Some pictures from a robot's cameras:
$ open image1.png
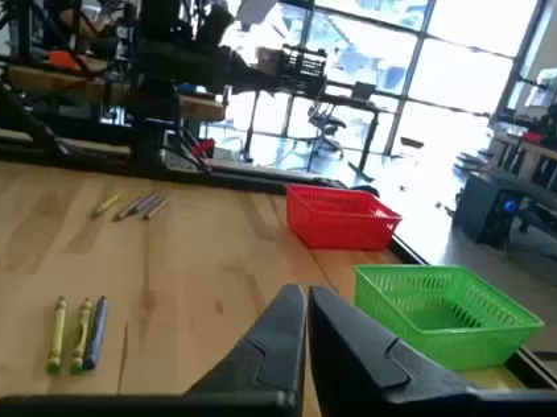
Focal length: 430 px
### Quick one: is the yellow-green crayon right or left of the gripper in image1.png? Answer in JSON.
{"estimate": "left"}

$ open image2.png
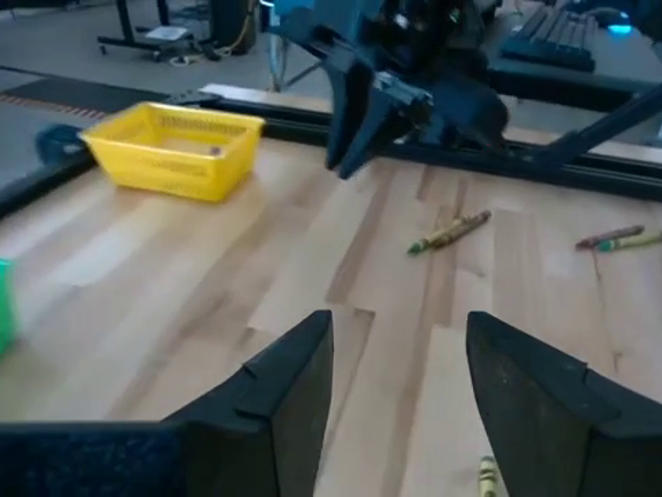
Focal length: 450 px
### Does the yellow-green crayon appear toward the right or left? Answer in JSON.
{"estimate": "right"}

